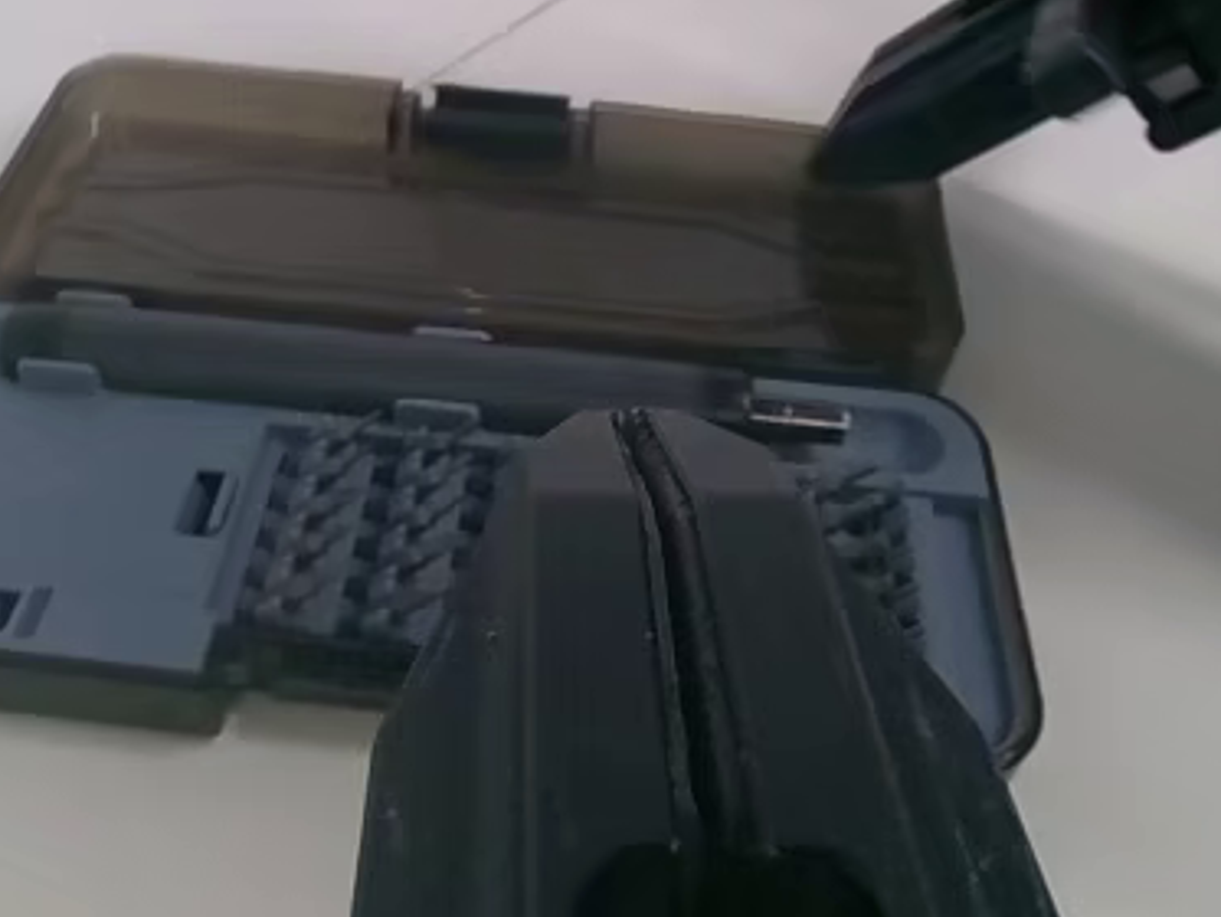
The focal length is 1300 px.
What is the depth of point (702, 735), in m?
0.062
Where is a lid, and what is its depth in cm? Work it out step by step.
Pixel: (184, 185)
Endpoints: (8, 168), (949, 263)
Size in the image = √((949 - 8)² + (263 - 168)²) = 946 px
Actual size ≈ 20.7 cm
Distance from the camera = focal length × actual size / size in the image = 1300 × 20.7 / 946 = 28.4 cm
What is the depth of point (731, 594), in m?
0.068
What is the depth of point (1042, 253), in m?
0.289
